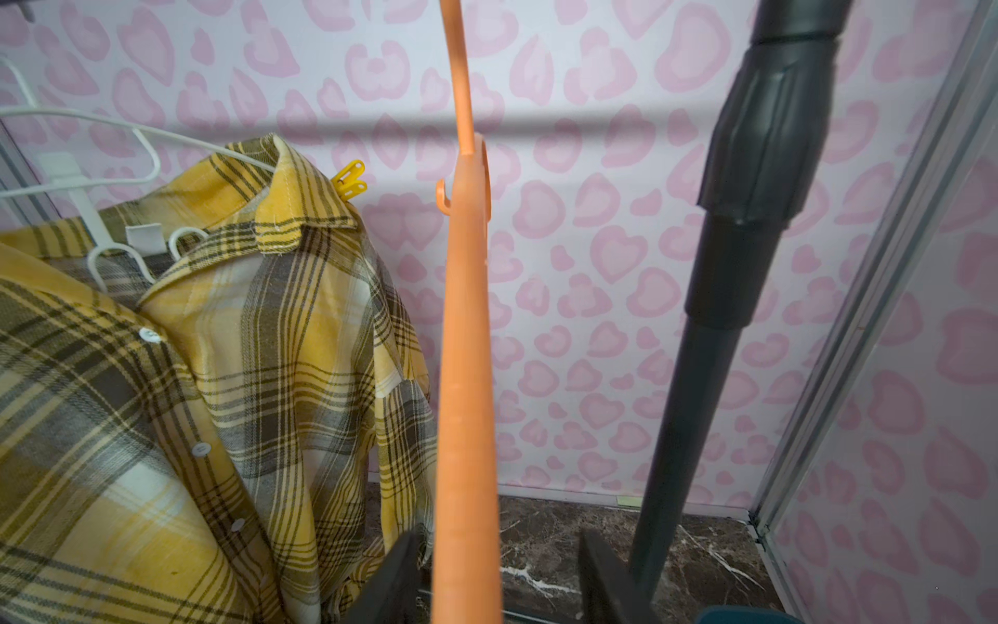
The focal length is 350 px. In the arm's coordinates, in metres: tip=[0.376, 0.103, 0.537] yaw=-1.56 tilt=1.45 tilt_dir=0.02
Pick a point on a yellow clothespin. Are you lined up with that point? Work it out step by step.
Yellow clothespin: pixel (348, 183)
Going straight down, the gripper lands at: (497, 512)
Offset right in the picture ≈ -0.130 m
Offset up in the picture ≈ 0.258 m
Picture right, in the arm's axes = (cos(yaw), sin(yaw)) = (cos(-1.56), sin(-1.56)) = (0.011, -1.000)
Picture up, in the arm's axes = (-sin(yaw), cos(yaw)) = (1.000, 0.011)
Move = offset right × picture right + offset up × picture up = -0.130 × (0.011, -1.000) + 0.258 × (1.000, 0.011) = (0.257, 0.133) m
New position = tip + move = (0.376, 0.103) + (0.257, 0.133) = (0.633, 0.236) m
Length of the move = √(0.257² + 0.133²) = 0.289 m
Lined up (within 0.02 m)? 0.289 ≥ 0.02, so no
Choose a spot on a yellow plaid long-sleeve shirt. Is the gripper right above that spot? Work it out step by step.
Yellow plaid long-sleeve shirt: pixel (202, 397)
Going straight down, the gripper lands at: (497, 512)
Offset right in the picture ≈ -0.238 m
Offset up in the picture ≈ 0.138 m
Picture right, in the arm's axes = (cos(yaw), sin(yaw)) = (cos(-1.56), sin(-1.56)) = (0.011, -1.000)
Picture up, in the arm's axes = (-sin(yaw), cos(yaw)) = (1.000, 0.011)
Move = offset right × picture right + offset up × picture up = -0.238 × (0.011, -1.000) + 0.138 × (1.000, 0.011) = (0.135, 0.240) m
New position = tip + move = (0.376, 0.103) + (0.135, 0.240) = (0.511, 0.343) m
Length of the move = √(0.135² + 0.240²) = 0.275 m
Lined up (within 0.02 m)? 0.275 ≥ 0.02, so no
